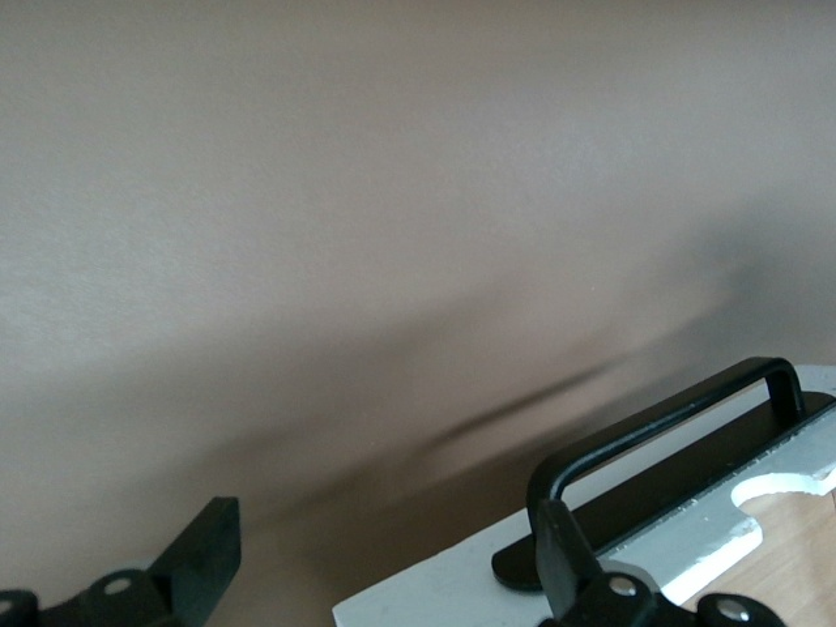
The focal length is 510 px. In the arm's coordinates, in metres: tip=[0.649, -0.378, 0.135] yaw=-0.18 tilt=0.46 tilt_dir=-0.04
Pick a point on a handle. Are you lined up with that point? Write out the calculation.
Handle: pixel (628, 434)
Where the gripper would land: (295, 422)
Gap right in the picture ≈ 0.117 m
Gap up in the picture ≈ 0.008 m (as if seen from straight overhead; perspective puts the point's pixel below the landing spot)
Picture right, in the arm's axes = (cos(yaw), sin(yaw)) = (cos(-0.18), sin(-0.18)) = (0.984, -0.179)
Picture up, in the arm's axes = (-sin(yaw), cos(yaw)) = (0.179, 0.984)
Move = gap right × picture right + gap up × picture up = 0.117 × (0.984, -0.179) + 0.008 × (0.179, 0.984) = (0.117, -0.013) m
Target = tip + move = (0.649, -0.378) + (0.117, -0.013) = (0.766, -0.391) m
Length of the move = √(0.117² + (-0.013)²) = 0.118 m
Lined up (within 0.02 m)? 0.118 ≥ 0.02, so no
